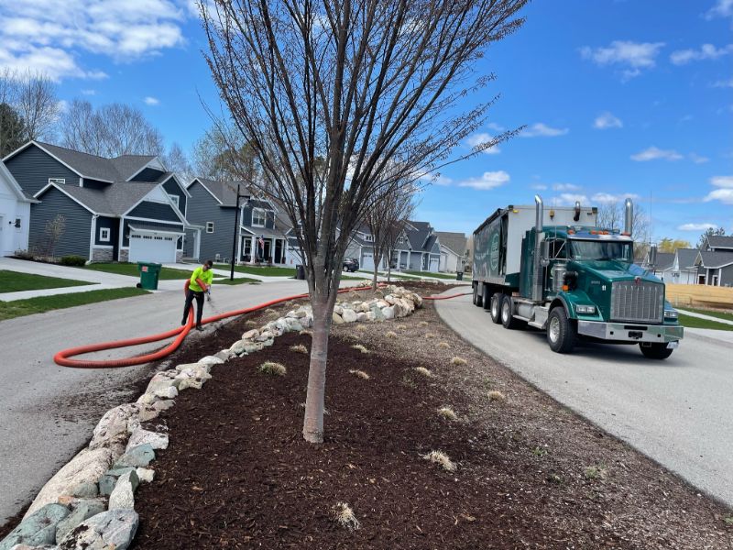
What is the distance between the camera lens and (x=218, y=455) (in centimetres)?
396

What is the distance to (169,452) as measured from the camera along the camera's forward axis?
12.9ft

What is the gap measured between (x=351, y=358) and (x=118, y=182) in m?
34.6

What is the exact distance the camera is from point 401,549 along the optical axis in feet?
10.2

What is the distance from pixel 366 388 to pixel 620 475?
2834 mm

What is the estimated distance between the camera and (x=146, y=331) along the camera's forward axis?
11.6 m

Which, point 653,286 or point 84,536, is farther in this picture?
point 653,286

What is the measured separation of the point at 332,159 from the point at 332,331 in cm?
765

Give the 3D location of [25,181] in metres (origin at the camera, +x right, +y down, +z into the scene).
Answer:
(-23.21, -6.39, 36.56)

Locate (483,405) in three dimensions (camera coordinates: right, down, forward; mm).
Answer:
(1482, 1656, 6820)

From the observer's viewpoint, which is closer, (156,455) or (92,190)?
(156,455)

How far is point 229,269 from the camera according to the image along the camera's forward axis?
37.9 metres

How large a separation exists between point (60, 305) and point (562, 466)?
1387 cm

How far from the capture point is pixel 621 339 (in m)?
11.2

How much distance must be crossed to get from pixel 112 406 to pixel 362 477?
3915 millimetres

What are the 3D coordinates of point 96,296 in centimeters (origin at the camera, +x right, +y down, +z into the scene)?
(-849, 68, 1691)

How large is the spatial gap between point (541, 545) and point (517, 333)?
482 inches

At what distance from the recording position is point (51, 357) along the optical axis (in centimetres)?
871

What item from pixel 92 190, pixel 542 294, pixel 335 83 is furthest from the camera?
pixel 92 190

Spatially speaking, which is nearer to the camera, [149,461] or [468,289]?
[149,461]

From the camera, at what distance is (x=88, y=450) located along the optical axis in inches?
171

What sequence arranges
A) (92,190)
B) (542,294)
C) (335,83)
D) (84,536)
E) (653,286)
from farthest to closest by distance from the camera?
(92,190) > (542,294) > (653,286) > (335,83) > (84,536)

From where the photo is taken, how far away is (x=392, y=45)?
4.01 metres
